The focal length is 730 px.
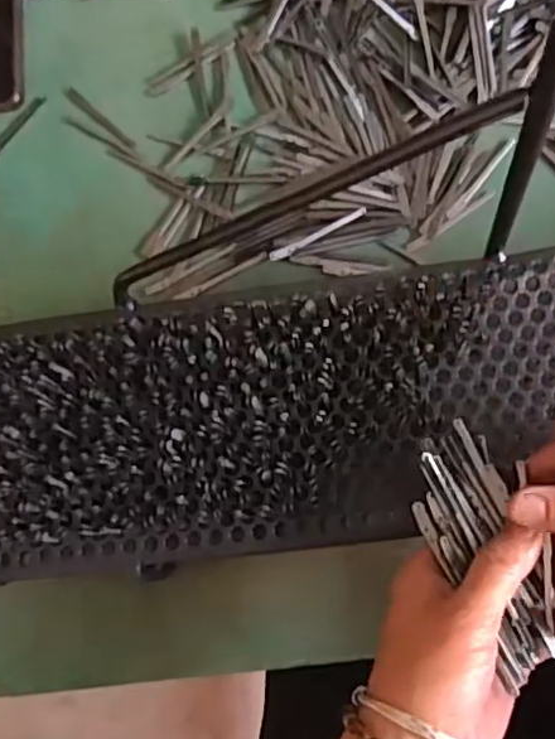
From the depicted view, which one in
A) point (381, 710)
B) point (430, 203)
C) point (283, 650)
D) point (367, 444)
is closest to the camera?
point (381, 710)

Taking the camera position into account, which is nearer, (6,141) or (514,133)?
(514,133)

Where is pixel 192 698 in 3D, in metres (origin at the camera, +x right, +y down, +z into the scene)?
(-0.115, 0.448, 0.985)

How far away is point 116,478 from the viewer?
15.67 inches

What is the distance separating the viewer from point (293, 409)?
388 mm

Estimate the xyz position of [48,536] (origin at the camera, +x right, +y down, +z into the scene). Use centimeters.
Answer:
(-12.1, 9.0, 39.5)

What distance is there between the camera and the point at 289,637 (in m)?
0.421

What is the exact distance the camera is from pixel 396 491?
14.73 inches

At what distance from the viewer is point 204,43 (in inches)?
20.33

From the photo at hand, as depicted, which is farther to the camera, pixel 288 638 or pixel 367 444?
pixel 288 638

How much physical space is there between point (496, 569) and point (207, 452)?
16.6 centimetres

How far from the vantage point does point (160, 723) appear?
3.229 ft

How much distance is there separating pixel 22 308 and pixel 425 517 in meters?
0.315

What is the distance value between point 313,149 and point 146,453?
0.231 meters

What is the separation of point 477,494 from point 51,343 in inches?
9.58

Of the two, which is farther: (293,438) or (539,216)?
(539,216)

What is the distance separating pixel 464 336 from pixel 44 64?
0.363m

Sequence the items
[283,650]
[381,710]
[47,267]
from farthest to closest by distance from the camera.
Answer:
[47,267], [283,650], [381,710]

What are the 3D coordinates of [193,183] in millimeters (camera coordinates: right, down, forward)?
(-55, -124, 496)

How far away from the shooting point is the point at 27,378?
40.8cm

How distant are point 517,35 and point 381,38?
8.9 cm

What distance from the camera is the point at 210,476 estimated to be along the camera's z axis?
388 mm

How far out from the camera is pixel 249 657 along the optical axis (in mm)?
416
